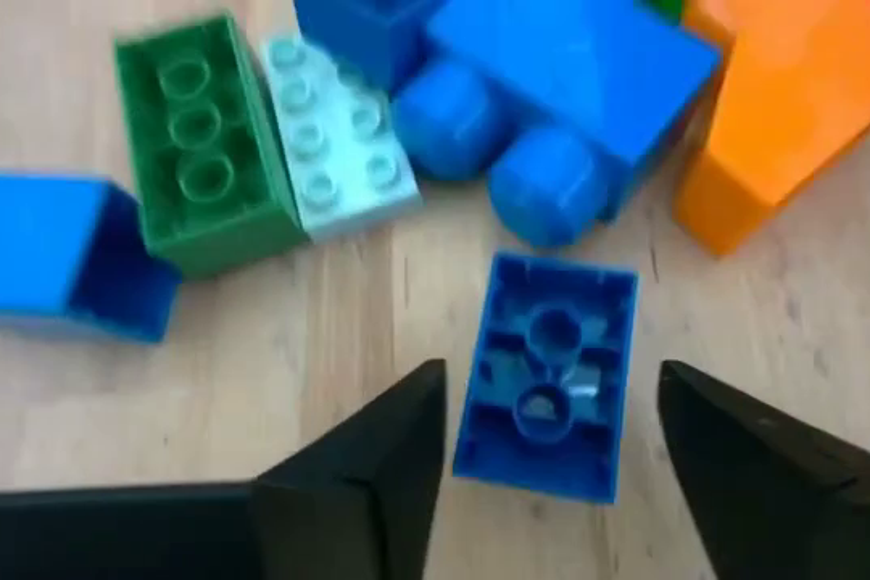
Query: Please compute the straight-line distance between the orange brick seen at <795, 103> and the pale teal brick seen at <335, 129>. Measure in centimeters. Reply in plain English.
Result: The 3D distance between the orange brick seen at <795, 103> and the pale teal brick seen at <335, 129> comes to 11.3 centimetres.
Query: Judging by the image, how wide do you think the small blue brick seen at <545, 374> is (centimeters)? Reply in plain English.
Result: Side to side, the width of the small blue brick seen at <545, 374> is about 3.0 centimetres.
Query: Let me know the depth of the green brick seen at <200, 136>. Measure in centimeters. Reply in plain English.
Result: Seen from the camera, the green brick seen at <200, 136> lies at a depth of 13.4 centimetres.
Query: length the small blue brick seen at <545, 374> please
Measure in centimeters. Reply in plain English.
Result: The length of the small blue brick seen at <545, 374> is about 4.3 centimetres.
Query: Which is nearest the camera out of the pale teal brick seen at <335, 129> and the orange brick seen at <795, 103>? Reply in plain English.
Result: Looking at the pale teal brick seen at <335, 129> and the orange brick seen at <795, 103>, what sits nearer the lens is the orange brick.
